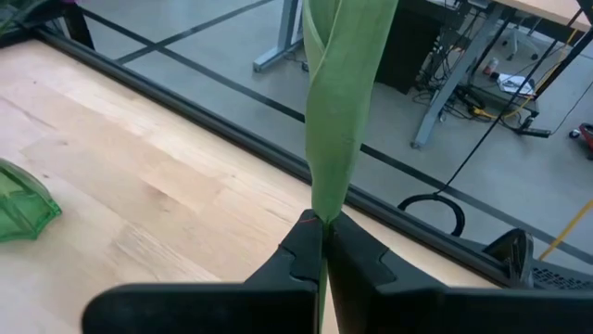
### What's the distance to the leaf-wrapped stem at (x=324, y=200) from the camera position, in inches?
Looks like 3.9 inches.

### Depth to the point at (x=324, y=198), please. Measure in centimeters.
About 9.9 centimeters from the camera.

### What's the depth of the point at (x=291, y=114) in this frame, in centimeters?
I'd say 183.1 centimeters.

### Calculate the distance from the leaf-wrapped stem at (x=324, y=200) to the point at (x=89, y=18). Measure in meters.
Looks like 2.738 meters.

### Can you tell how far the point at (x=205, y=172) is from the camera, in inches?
14.7 inches from the camera.

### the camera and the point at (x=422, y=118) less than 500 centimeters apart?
Yes.

